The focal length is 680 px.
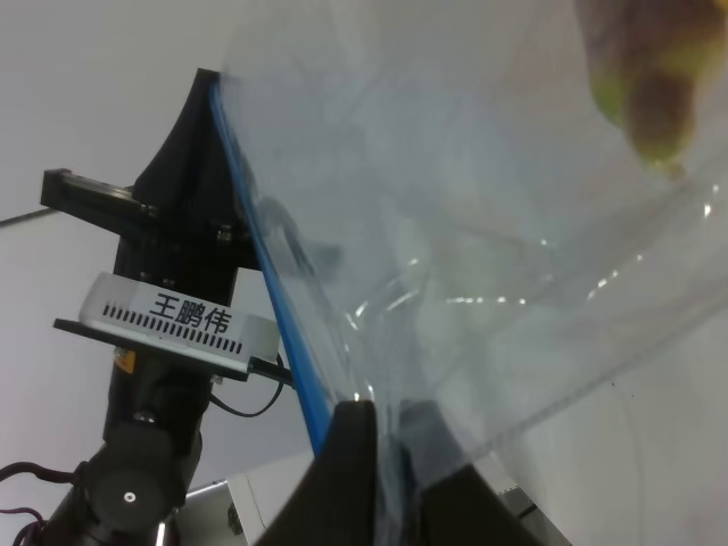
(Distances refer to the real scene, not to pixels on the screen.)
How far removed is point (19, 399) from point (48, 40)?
1.223 feet

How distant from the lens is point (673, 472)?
0.353 m

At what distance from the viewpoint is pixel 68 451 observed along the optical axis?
777mm

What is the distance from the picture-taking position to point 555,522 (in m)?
0.556

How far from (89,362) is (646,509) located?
1.849 feet

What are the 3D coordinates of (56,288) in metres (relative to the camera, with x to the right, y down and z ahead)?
(-0.308, 0.011, 0.698)

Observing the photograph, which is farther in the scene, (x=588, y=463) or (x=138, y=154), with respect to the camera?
(x=138, y=154)

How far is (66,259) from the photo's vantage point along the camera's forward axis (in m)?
0.692

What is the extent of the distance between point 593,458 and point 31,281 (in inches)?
21.76

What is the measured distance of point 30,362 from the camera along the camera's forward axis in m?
0.719

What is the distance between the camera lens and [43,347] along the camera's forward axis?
716mm

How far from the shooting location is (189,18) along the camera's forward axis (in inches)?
23.95

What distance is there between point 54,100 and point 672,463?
1.897 feet

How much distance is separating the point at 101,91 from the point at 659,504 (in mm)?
559

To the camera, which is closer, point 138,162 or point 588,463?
point 588,463

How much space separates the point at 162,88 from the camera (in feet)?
2.100

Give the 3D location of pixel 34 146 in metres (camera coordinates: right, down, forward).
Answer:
(-0.307, -0.123, 0.649)

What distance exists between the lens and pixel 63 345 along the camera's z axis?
0.718m

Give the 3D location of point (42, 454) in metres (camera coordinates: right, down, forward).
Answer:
(-0.355, 0.197, 0.771)

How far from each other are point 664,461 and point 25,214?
1.962 feet
